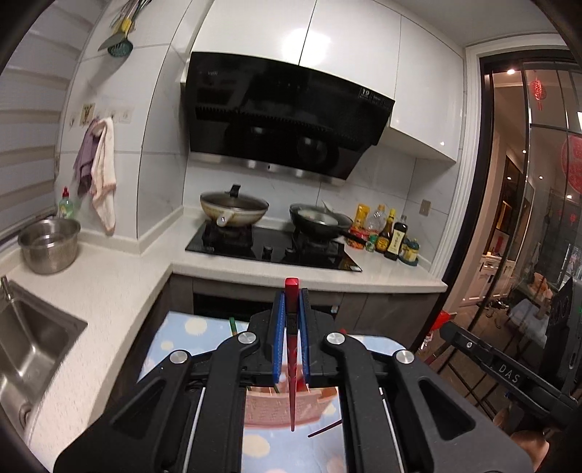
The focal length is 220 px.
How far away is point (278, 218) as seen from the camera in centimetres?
132.2

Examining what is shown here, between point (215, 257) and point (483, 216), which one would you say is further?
point (483, 216)

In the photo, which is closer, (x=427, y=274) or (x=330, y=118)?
(x=330, y=118)

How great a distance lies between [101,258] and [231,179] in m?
0.818

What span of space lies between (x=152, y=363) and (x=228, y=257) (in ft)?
1.674

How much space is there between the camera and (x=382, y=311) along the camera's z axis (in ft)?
3.120

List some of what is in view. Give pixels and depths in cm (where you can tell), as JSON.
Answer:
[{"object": "hood", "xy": [366, 94], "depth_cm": 76.7}, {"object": "red chopstick", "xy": [292, 364]}]

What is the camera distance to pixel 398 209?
144.1 centimetres

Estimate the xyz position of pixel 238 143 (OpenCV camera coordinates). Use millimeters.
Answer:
(-266, -467, 1039)

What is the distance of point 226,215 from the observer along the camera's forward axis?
859 millimetres

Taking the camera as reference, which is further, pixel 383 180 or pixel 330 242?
pixel 383 180

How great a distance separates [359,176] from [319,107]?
2.016 feet

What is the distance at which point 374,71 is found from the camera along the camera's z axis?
751 millimetres

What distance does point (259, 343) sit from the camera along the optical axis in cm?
7.7

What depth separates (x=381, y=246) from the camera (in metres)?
1.269

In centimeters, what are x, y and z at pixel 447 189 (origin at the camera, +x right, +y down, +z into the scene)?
(89.9, -26.9, 104.4)

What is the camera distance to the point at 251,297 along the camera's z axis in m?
0.798

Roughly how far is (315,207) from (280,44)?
0.792 m
